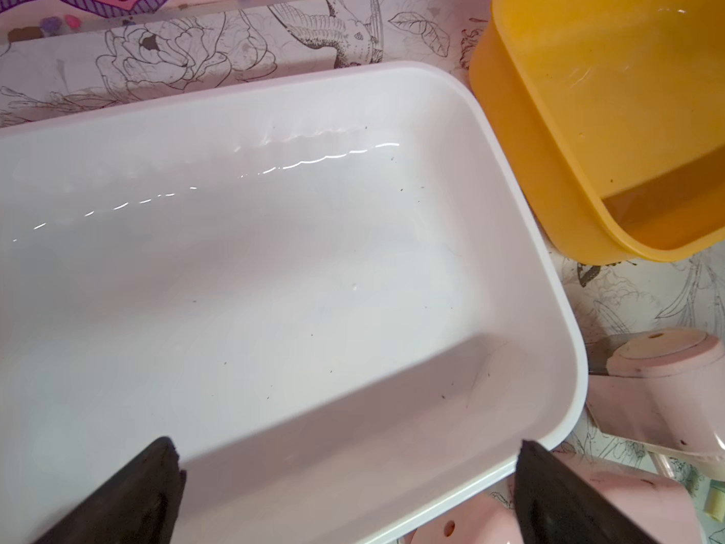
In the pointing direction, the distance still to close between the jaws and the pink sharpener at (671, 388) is 9 cm.
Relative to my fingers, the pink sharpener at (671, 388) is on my right.
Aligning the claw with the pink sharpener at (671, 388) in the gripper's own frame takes 20 cm right and 7 cm down.
